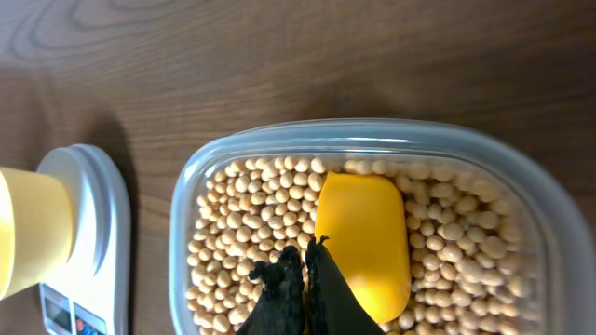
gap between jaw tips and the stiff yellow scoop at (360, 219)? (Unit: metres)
The fingertips are 0.03m from the stiff yellow scoop at (360, 219).
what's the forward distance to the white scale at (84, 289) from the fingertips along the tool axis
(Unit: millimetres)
Approximately 146mm.
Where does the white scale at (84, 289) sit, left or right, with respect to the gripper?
Left, no doubt.
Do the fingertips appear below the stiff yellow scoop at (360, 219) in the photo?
Yes.
